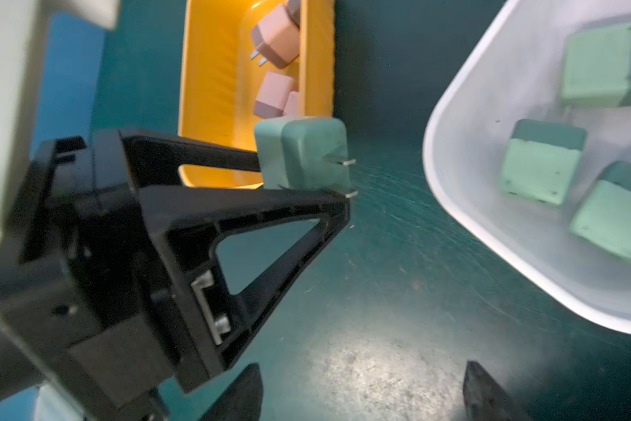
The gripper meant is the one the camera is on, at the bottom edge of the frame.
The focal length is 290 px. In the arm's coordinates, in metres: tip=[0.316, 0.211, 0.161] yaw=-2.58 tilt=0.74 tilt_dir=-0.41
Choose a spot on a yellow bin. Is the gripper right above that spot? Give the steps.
Yellow bin: at (229, 4)
Spot straight below the gripper: (450, 317)
Error right in the image: about -0.234 m
Error up in the image: about 0.319 m
Image right, in the arm's axes = (cos(yaw), sin(yaw)) = (cos(-2.58), sin(-2.58)) = (-0.846, -0.533)
Image up, in the arm's axes = (-sin(yaw), cos(yaw)) = (0.533, -0.846)
Move = error right * image right + error up * image up = -0.234 * (-0.846, -0.533) + 0.319 * (0.533, -0.846) = (0.368, -0.145) m
Target = tip + move = (0.316, 0.211) + (0.368, -0.145) = (0.684, 0.066) m
Length of the move = sqrt(0.368^2 + (-0.145)^2) = 0.396 m
Lined up (within 0.02 m)? 0.396 >= 0.02, so no
